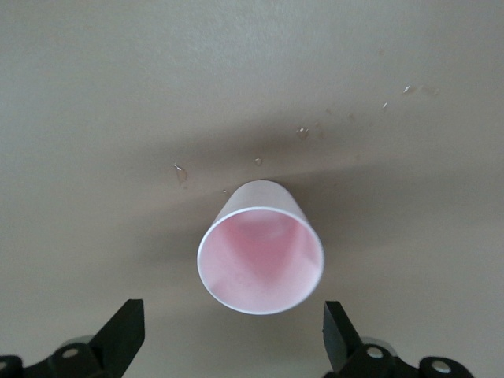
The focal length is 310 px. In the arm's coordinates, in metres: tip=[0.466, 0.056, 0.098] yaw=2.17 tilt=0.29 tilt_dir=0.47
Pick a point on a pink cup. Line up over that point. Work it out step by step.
Pink cup: at (254, 228)
Going straight down, the gripper lands at: (246, 220)
Error right in the picture ≈ 0.007 m
Error up in the picture ≈ -0.007 m
Picture right, in the arm's axes = (cos(yaw), sin(yaw)) = (cos(2.17), sin(2.17)) = (-0.564, 0.826)
Picture up, in the arm's axes = (-sin(yaw), cos(yaw)) = (-0.826, -0.564)
Move = error right * picture right + error up * picture up = 0.007 * (-0.564, 0.826) + (-0.007) * (-0.826, -0.564) = (0.002, 0.010) m
New position = tip + move = (0.466, 0.056) + (0.002, 0.010) = (0.468, 0.066) m
Length of the move = sqrt(0.002^2 + 0.010^2) = 0.010 m
Lined up before moving (within 0.02 m)? 0.010 < 0.02, so yes
